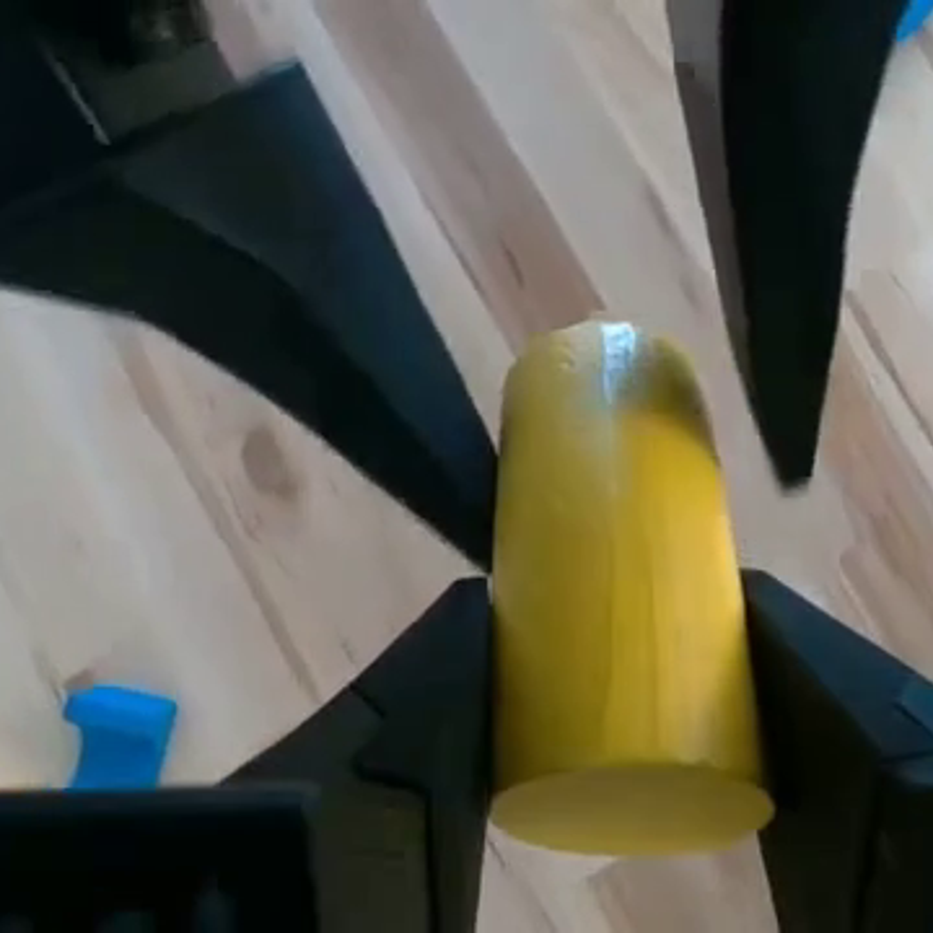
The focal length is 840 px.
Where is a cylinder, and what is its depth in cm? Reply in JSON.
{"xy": [625, 698], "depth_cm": 8.0}
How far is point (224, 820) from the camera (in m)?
0.035
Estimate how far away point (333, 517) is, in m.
0.338
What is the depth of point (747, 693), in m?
0.086
